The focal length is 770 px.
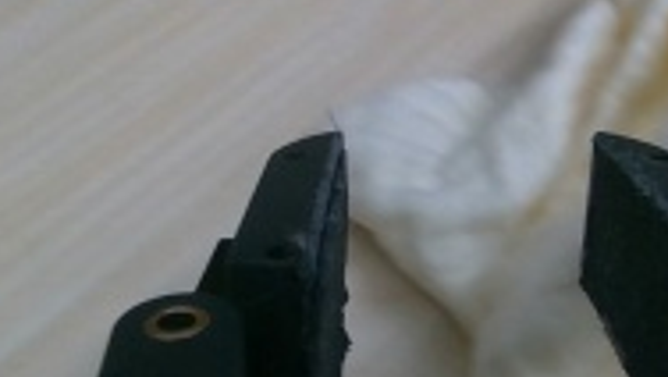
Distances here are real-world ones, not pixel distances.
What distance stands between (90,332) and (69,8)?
94 mm

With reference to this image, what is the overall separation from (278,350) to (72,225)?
111mm

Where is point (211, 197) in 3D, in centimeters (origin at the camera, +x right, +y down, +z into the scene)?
(-2.7, 0.2, 17.9)

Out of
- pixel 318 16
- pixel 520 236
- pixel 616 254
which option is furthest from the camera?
pixel 318 16

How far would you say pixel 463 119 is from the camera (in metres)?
0.180

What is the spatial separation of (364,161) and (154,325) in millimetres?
106

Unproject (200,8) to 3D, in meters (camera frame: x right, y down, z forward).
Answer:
(-0.036, -0.049, 0.212)

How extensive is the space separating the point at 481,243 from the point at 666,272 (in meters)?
0.082

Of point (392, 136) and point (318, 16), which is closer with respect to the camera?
point (392, 136)

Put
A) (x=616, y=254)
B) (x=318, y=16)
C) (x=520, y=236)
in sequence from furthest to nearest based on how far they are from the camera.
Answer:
(x=318, y=16) → (x=520, y=236) → (x=616, y=254)

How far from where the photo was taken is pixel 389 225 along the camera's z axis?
0.547 ft

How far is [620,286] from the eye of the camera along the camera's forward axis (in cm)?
9.1

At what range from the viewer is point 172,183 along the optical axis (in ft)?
0.593

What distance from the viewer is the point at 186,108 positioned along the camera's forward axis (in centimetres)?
19.3

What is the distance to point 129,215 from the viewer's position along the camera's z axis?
17.6 centimetres

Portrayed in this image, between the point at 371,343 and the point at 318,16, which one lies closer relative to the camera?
the point at 371,343

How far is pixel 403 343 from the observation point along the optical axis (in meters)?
0.159

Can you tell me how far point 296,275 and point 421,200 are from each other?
0.095 m

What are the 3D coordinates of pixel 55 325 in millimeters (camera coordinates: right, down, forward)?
(-56, 27, 162)

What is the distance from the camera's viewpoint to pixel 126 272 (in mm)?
168

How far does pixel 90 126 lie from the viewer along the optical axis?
0.621 feet

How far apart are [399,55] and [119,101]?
7.2cm
